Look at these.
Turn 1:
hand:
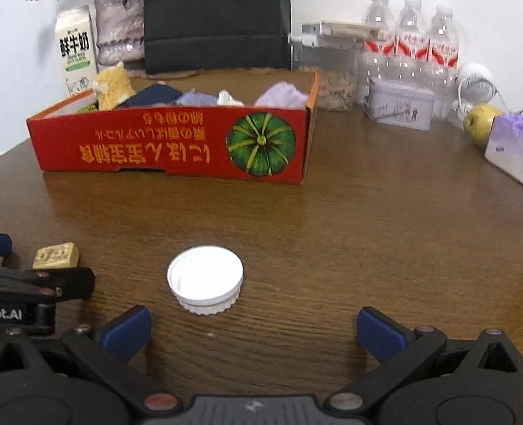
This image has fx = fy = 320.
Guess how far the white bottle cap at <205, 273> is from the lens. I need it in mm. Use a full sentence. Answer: From where the picture was taken, the white bottle cap at <205, 273> is about 164 millimetres away.
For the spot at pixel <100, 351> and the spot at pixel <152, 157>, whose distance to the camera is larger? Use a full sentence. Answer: Checking the spot at pixel <100, 351> against the spot at pixel <152, 157>, the farther from the camera turns out to be the spot at pixel <152, 157>.
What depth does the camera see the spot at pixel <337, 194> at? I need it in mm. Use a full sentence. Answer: Seen from the camera, the spot at pixel <337, 194> lies at a depth of 267 millimetres.
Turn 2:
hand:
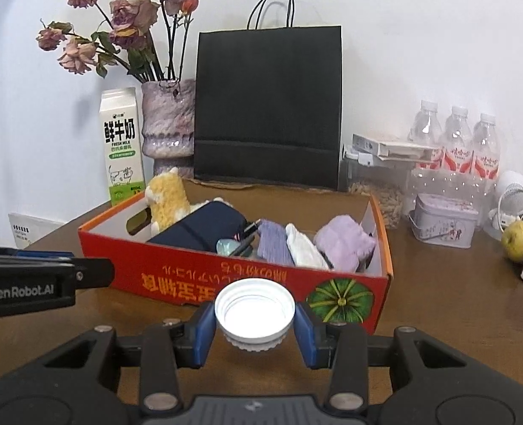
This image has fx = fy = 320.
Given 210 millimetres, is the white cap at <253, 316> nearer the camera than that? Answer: Yep.
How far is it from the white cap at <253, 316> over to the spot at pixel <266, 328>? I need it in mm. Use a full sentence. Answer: Measured point to point, the white cap at <253, 316> and the spot at pixel <266, 328> are 8 millimetres apart.
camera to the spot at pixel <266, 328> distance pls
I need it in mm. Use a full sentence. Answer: From where the picture was taken, the spot at pixel <266, 328> is about 126 millimetres away.
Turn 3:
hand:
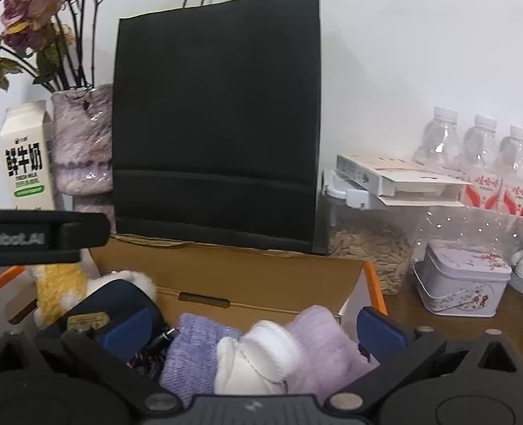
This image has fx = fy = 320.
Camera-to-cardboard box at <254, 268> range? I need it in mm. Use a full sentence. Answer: The cardboard box at <254, 268> appears at a camera distance of 301 millimetres.
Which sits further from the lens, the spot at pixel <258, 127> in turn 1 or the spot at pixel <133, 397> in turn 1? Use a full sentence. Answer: Seen from the camera, of the spot at pixel <133, 397> in turn 1 and the spot at pixel <258, 127> in turn 1 the further one is the spot at pixel <258, 127> in turn 1.
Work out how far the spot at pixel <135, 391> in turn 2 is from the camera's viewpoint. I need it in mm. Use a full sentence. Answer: Relative to the camera, the spot at pixel <135, 391> in turn 2 sits at a depth of 198 millimetres.
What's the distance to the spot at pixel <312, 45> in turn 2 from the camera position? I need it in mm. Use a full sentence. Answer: The distance between the lens and the spot at pixel <312, 45> in turn 2 is 434 millimetres.
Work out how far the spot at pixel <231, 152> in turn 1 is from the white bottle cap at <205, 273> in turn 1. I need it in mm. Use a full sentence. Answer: The 3D distance between the spot at pixel <231, 152> in turn 1 and the white bottle cap at <205, 273> in turn 1 comes to 135 millimetres.
